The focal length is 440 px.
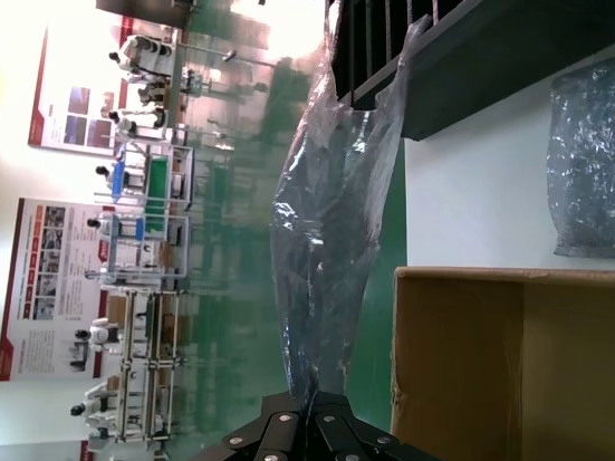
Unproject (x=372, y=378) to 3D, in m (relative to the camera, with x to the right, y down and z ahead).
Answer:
(0.291, 0.671, 1.995)

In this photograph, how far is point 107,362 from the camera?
19.869 feet

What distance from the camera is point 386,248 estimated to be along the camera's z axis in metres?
1.954

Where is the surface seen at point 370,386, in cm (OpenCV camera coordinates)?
(28.3, 71.2, 201.0)

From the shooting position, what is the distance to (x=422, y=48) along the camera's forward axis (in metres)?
0.400

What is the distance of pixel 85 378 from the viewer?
5.924 meters

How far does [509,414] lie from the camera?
0.425m

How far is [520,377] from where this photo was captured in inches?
16.94

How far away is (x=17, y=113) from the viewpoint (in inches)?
231.18

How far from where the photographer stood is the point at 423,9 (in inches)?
17.83

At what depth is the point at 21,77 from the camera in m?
5.915

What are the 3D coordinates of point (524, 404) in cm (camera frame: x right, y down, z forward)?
(20.7, 16.7, 42.7)
